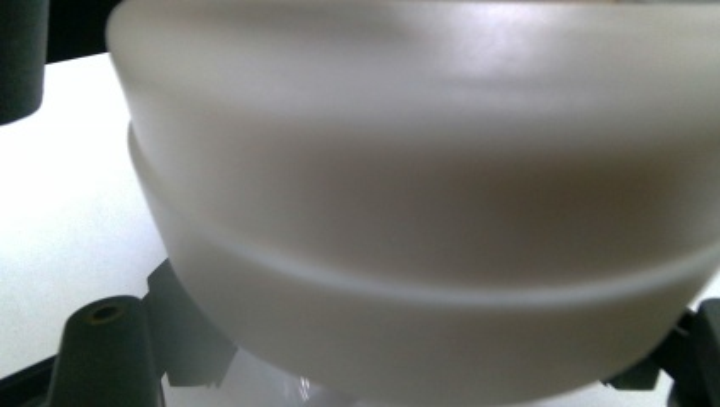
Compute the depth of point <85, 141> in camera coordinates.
The camera is 233 mm from point <85, 141>.
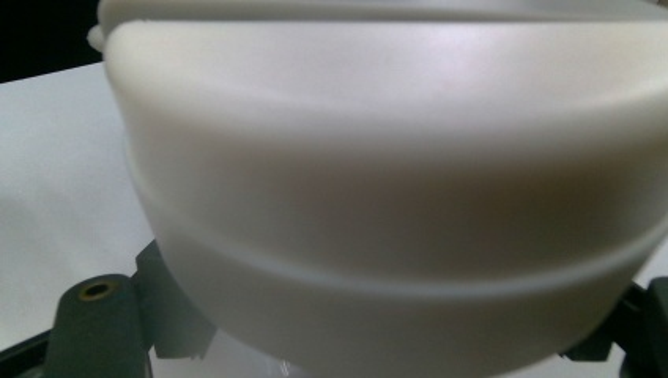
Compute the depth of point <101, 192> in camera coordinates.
The camera is 195 mm from point <101, 192>.
